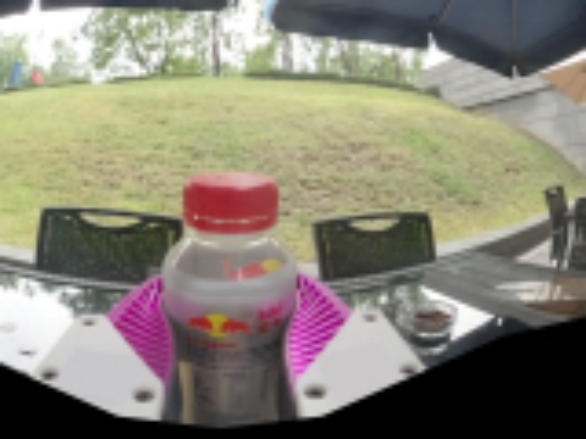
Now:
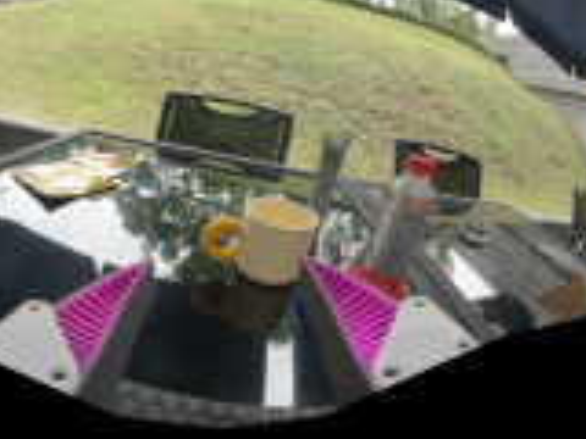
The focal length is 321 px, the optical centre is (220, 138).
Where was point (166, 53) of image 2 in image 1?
[84, 155]
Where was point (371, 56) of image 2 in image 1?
[296, 126]
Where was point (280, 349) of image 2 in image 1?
out of view
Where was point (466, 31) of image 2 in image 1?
[392, 74]
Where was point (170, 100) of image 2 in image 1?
[46, 216]
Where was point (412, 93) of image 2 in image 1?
[343, 153]
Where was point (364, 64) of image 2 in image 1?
[289, 135]
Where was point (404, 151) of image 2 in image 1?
[329, 234]
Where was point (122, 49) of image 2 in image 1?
[41, 154]
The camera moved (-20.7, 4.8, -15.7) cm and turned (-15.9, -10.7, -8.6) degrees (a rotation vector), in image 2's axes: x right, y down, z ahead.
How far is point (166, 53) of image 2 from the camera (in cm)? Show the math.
In image 1: (84, 155)
Lens distortion: too large to triangulate
Estimated depth: about 399.8 cm
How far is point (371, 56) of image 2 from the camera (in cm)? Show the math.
In image 1: (296, 126)
Lens distortion: too large to triangulate
Estimated depth: about 428.8 cm
